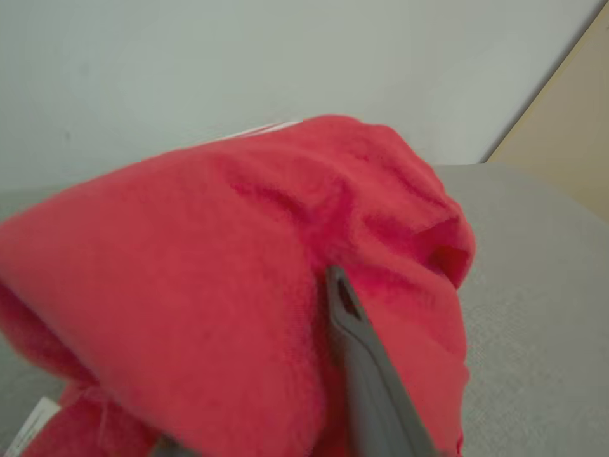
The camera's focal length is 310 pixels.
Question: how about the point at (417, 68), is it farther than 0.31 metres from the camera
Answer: Yes.

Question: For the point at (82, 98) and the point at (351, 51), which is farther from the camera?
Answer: The point at (351, 51).

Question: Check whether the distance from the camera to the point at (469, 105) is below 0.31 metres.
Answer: No.

